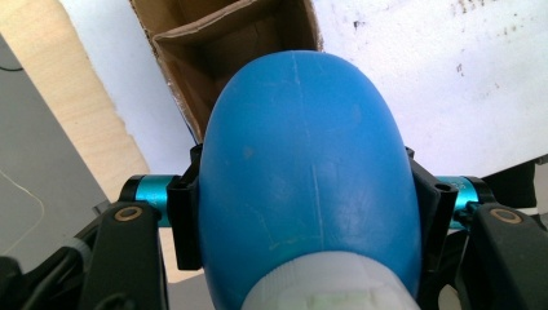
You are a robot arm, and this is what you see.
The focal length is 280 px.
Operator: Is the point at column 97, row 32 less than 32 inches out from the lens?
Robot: yep
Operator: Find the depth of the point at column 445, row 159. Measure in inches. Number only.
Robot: 15.2
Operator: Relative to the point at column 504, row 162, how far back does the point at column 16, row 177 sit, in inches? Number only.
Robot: 26.0
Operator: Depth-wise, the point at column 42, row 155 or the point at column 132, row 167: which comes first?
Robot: point at column 132, row 167
